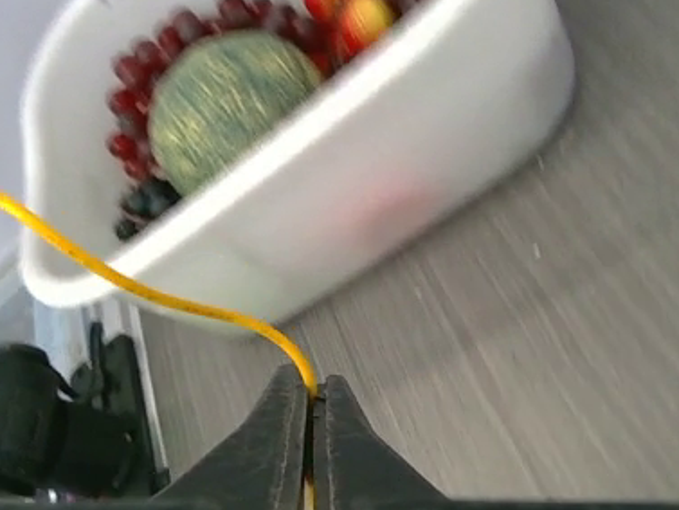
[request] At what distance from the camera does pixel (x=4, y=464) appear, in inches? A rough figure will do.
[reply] 16 inches.
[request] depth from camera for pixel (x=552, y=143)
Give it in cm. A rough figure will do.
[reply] 41 centimeters.
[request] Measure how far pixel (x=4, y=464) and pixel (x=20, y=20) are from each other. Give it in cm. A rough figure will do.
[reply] 36 centimeters.
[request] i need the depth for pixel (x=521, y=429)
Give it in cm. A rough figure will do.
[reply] 35 centimeters.
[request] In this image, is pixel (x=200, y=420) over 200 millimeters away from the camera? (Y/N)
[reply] Y.
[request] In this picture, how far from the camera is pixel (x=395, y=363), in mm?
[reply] 407 millimeters.
